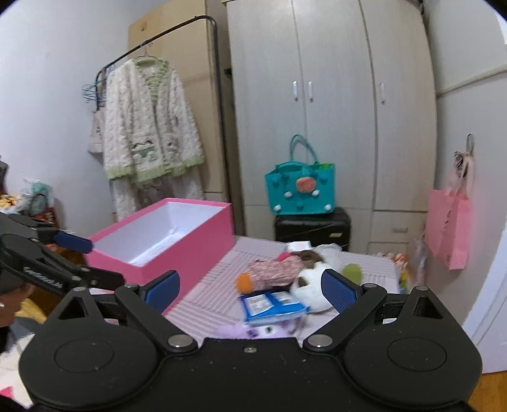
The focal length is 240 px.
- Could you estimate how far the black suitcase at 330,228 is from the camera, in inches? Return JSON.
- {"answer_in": 40}
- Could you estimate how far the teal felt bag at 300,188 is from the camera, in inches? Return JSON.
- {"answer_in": 39}
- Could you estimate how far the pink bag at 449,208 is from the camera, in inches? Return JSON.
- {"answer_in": 26}
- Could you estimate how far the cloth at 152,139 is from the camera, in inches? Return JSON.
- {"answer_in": 41}
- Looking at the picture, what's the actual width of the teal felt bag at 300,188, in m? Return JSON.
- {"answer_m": 0.31}
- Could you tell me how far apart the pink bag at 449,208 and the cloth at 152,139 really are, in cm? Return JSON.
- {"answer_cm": 135}
